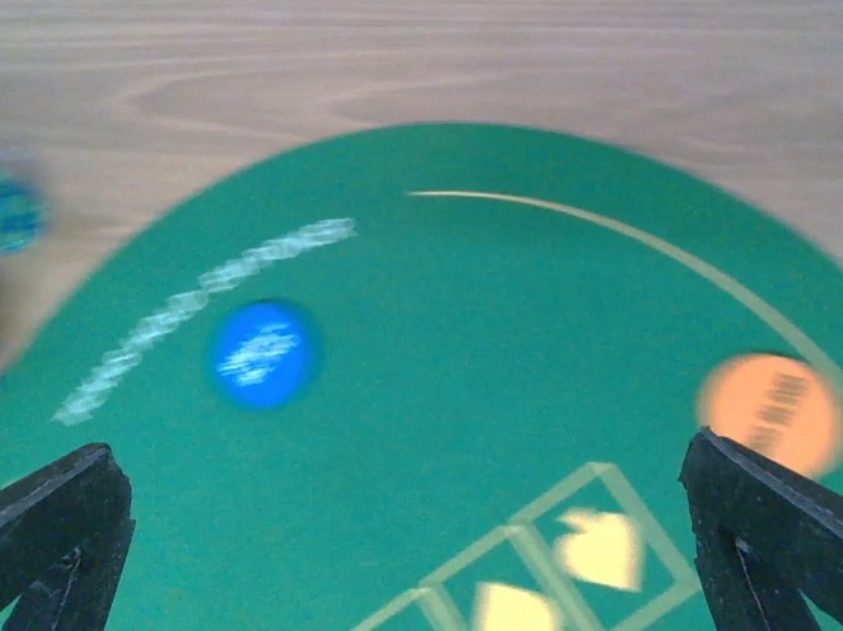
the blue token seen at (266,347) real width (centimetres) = 5
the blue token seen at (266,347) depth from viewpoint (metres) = 0.27
